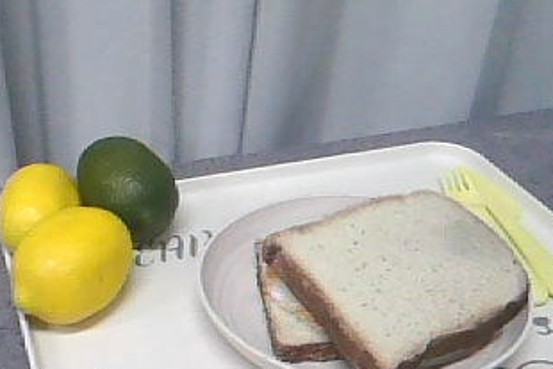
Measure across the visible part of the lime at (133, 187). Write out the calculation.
Actual span ≈ 7.6 cm
Opposite edges: (83, 150), (172, 217)
Span in the image = √((172 − 83)² + (217 − 150)²) = 111 px
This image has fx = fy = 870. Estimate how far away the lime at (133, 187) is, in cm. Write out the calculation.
Depth = focal length × actual span ÷ span in the image = 870 × 7.6 ÷ 111 = 59.6 cm
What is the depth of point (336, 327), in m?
0.466
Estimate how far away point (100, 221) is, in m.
0.521
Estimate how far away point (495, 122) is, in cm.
76.2
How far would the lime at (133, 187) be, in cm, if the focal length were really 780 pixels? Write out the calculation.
Depth = focal length × actual span ÷ span in the image = 780 × 7.6 ÷ 111 = 53.4 cm
